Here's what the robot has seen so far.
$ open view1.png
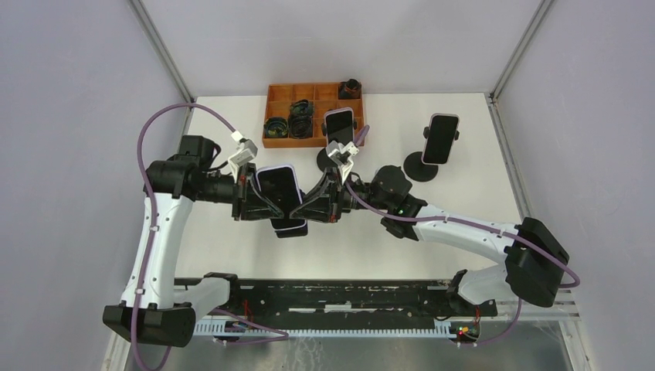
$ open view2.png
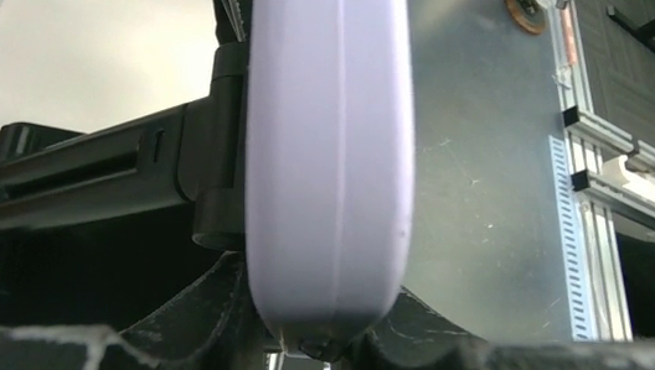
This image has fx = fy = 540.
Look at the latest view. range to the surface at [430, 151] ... 652 mm
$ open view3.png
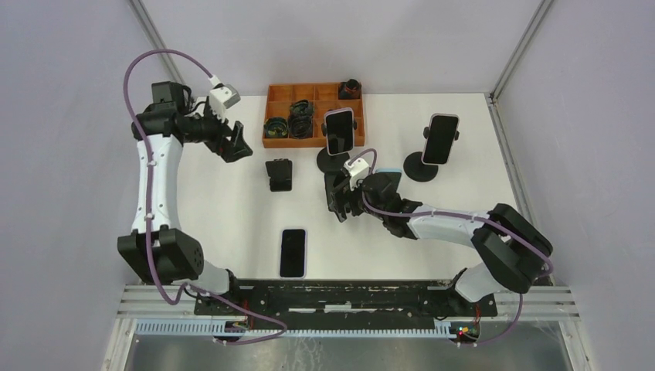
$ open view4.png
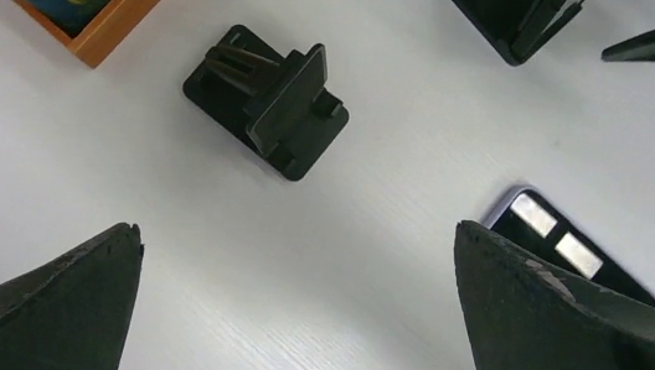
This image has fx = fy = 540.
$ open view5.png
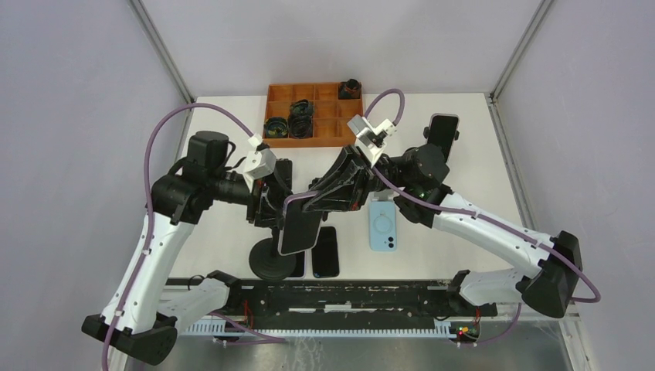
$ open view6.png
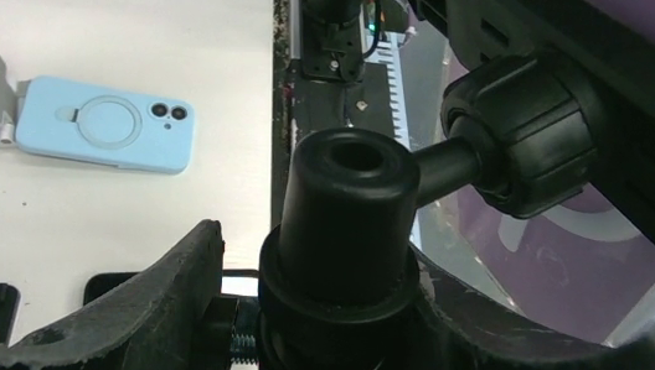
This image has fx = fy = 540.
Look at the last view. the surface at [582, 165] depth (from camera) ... 93 mm
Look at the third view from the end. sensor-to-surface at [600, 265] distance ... 429 mm
